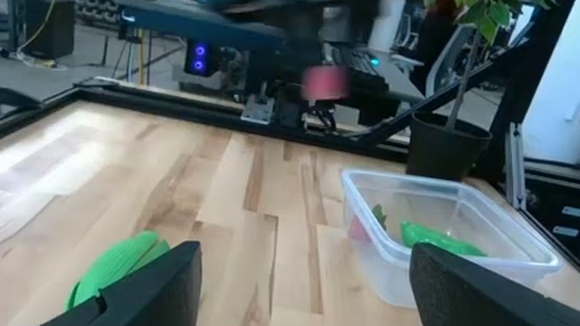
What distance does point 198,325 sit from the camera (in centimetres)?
30.7

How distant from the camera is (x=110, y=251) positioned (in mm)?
302

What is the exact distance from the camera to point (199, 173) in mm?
558

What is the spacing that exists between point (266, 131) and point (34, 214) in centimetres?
43.0

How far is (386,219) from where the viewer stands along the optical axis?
530 millimetres

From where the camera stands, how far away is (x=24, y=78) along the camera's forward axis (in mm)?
3265

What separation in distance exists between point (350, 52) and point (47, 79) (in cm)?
362.5

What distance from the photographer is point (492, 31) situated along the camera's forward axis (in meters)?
0.57

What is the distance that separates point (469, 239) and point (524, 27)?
39.0cm

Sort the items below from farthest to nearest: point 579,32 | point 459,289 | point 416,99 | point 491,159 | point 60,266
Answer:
point 579,32
point 416,99
point 491,159
point 60,266
point 459,289

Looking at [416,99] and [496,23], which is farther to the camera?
[416,99]

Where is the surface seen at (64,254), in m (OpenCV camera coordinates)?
(-0.186, 0.075, 0.343)

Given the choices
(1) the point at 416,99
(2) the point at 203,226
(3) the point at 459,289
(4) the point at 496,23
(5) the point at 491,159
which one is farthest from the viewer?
(1) the point at 416,99

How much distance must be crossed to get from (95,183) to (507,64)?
0.65 meters

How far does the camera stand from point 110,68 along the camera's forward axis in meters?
3.65

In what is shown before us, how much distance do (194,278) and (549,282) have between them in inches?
20.03

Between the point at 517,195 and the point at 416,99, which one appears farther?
the point at 416,99

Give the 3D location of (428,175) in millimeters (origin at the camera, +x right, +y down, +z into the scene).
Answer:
(211, 20, 675)

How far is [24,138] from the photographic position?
0.54 m

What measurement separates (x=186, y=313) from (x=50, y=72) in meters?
4.00

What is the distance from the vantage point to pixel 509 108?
29.45 inches

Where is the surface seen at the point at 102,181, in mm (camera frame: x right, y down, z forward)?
(-214, 21, 481)
